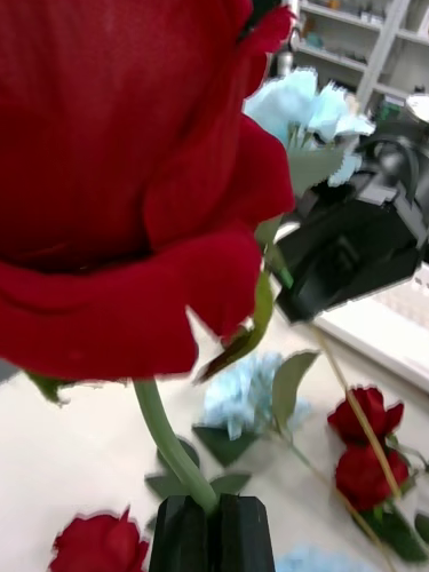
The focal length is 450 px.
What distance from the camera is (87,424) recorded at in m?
0.53

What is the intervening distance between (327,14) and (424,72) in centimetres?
137.2

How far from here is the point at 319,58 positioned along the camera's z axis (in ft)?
18.54

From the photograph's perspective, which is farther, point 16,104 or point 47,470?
point 47,470

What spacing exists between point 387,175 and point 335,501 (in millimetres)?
391

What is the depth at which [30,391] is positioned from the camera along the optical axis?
546mm

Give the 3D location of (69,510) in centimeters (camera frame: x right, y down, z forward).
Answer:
(-14.4, 22.3, 44.1)

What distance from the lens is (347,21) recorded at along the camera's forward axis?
17.619ft

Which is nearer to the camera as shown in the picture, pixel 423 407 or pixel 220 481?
pixel 220 481

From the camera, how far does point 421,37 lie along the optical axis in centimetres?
505.0

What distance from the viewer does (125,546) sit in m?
0.37

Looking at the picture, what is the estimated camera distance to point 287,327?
804 millimetres

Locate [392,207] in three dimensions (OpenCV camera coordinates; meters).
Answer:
(0.110, -0.048, 0.276)

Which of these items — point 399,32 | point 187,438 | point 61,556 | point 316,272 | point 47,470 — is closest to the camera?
point 316,272

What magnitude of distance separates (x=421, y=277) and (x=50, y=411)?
75.7 cm

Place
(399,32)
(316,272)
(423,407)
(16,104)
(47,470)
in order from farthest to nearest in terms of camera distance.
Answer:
(399,32) → (423,407) → (47,470) → (316,272) → (16,104)

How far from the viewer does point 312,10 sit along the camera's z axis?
5502mm

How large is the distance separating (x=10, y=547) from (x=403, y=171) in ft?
1.52

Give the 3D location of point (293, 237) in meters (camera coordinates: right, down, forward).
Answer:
(0.057, -0.035, 0.323)

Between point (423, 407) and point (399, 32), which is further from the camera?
point (399, 32)

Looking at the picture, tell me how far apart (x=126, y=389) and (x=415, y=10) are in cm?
613.1

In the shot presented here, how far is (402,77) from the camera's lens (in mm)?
5382

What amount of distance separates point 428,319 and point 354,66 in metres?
5.43
